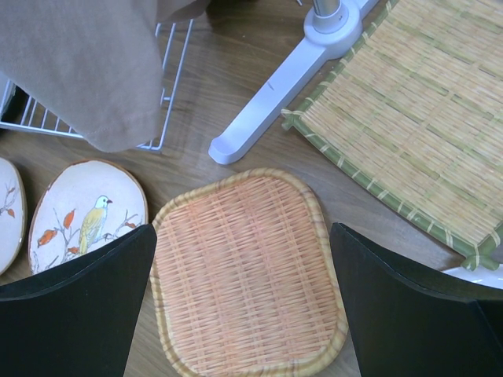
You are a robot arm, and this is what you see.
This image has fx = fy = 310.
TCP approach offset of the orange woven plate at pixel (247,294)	1.6 inches.
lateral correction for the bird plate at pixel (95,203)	Left.
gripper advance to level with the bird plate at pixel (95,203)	6.6 inches.
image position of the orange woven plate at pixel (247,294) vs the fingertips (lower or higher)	Lower.
